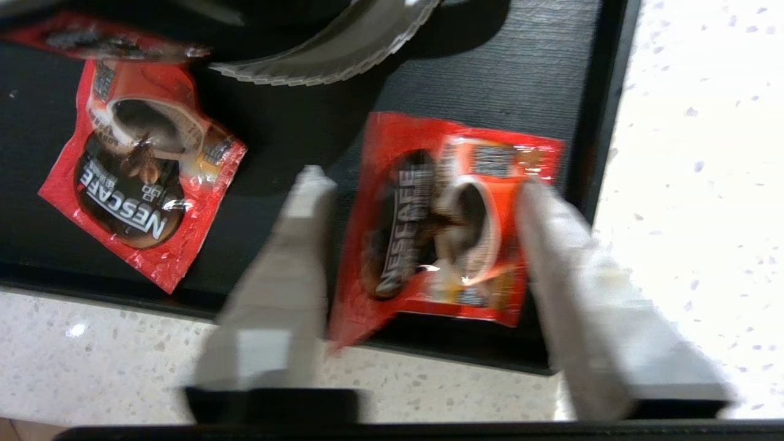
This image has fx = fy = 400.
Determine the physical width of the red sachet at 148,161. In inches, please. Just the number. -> 2.2
